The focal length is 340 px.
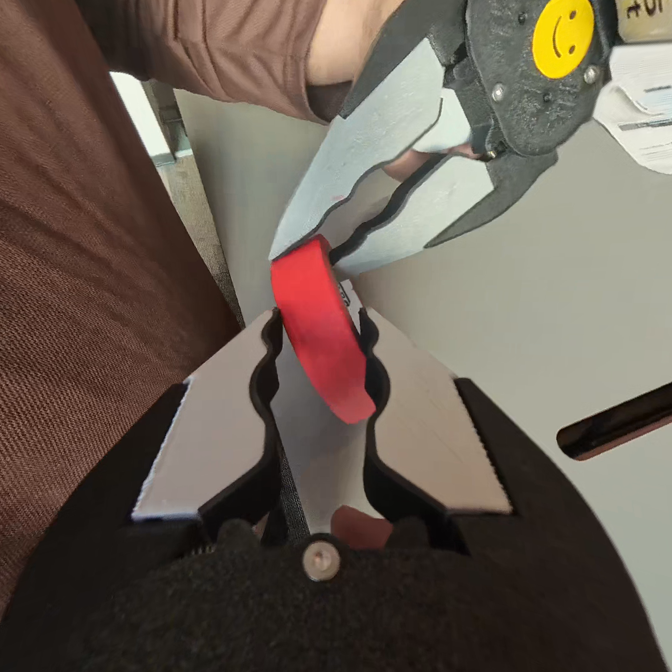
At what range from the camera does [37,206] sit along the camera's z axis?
0.125m

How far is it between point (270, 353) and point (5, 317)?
0.298 feet

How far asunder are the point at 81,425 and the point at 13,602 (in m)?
0.098

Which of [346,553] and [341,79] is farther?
[341,79]

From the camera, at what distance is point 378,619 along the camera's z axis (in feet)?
0.146

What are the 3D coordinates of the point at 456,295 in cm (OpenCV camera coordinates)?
(8.8, -2.8, 25.1)

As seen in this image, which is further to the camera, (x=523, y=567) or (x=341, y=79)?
(x=341, y=79)

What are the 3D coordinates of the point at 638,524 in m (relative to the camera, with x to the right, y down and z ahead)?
(0.159, 0.100, 0.180)

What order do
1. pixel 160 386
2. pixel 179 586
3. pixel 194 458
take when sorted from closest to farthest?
pixel 179 586 < pixel 194 458 < pixel 160 386

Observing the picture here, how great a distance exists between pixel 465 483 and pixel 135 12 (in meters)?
0.331

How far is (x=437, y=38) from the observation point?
129mm

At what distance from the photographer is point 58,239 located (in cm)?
13.0

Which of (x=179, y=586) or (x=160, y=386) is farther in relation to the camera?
(x=160, y=386)

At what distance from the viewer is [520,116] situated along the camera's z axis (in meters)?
0.145

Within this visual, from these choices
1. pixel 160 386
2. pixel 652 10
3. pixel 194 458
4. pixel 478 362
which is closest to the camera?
pixel 194 458

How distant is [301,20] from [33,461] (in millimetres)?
279

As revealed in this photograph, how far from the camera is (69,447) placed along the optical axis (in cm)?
12.6

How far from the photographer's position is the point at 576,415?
0.685 feet

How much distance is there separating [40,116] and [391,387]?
0.556 ft

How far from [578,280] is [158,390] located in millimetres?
294

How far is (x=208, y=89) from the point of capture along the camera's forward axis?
10.22 inches

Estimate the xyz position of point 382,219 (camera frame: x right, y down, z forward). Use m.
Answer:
(0.021, -0.053, 0.157)

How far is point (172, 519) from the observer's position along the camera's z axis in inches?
2.32
